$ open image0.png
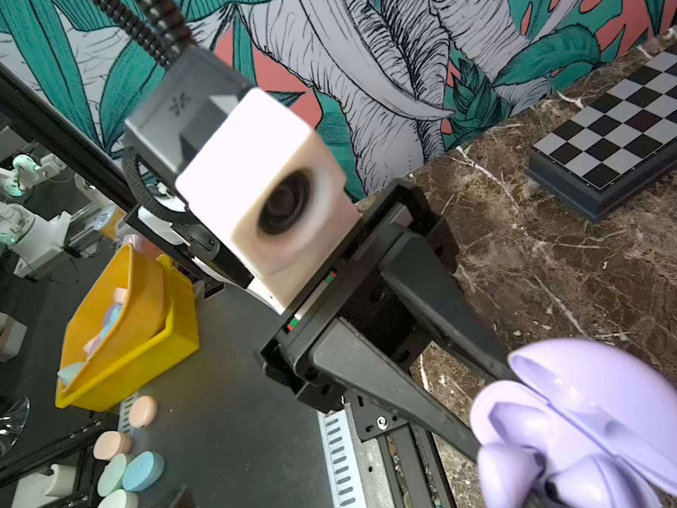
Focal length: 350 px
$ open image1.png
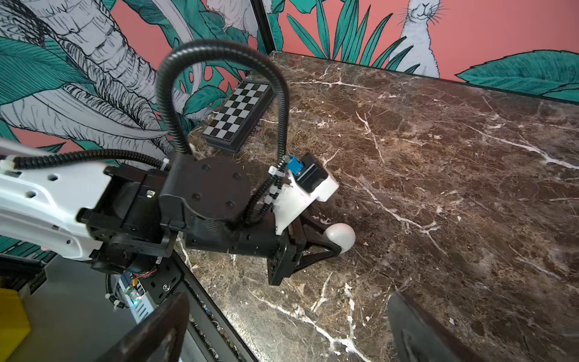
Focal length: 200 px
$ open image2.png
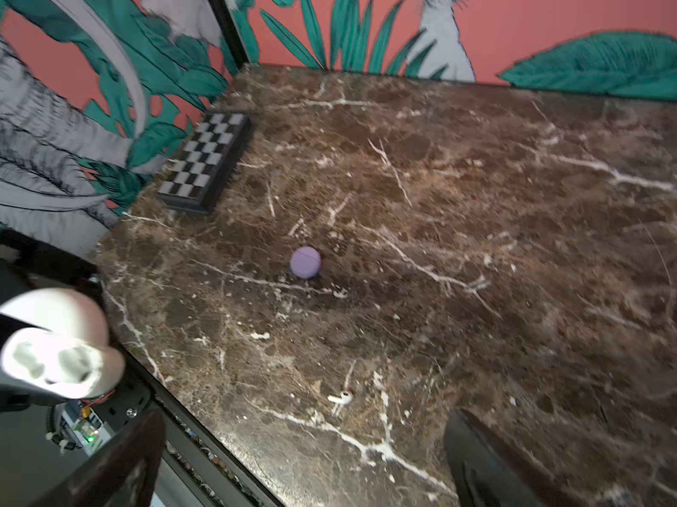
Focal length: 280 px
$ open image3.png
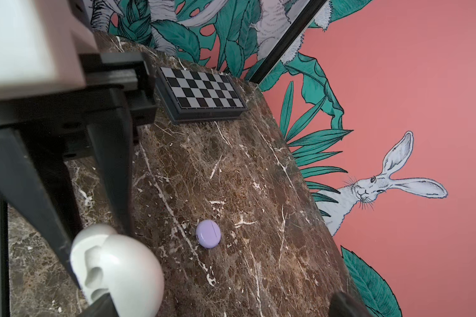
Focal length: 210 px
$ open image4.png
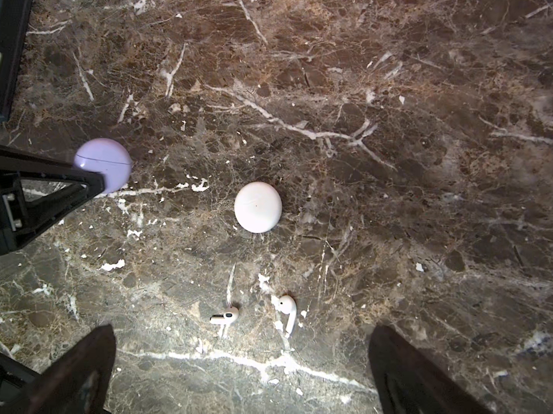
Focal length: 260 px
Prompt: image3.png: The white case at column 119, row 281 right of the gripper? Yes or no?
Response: no

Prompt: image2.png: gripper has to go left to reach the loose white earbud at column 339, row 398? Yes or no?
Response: no

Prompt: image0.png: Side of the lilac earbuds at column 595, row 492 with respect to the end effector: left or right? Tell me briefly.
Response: right

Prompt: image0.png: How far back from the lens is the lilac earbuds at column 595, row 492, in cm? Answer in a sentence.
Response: I'd say 8.1 cm.

